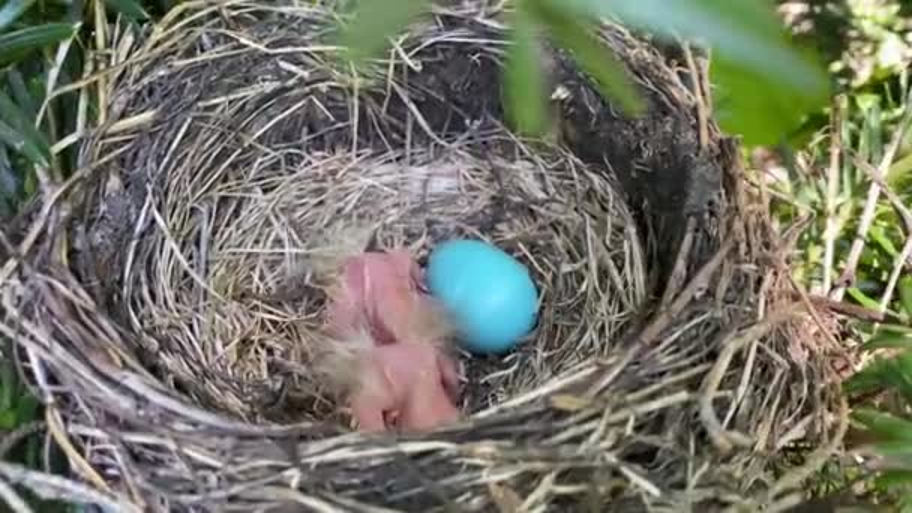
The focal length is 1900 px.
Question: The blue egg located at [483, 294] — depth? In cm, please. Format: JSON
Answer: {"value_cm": 41.6}

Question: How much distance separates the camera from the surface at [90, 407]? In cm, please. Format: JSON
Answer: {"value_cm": 35.1}

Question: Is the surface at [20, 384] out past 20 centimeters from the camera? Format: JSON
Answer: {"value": true}

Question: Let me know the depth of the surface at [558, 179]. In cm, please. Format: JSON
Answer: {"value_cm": 43.7}

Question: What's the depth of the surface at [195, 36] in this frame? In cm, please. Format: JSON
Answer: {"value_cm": 41.2}

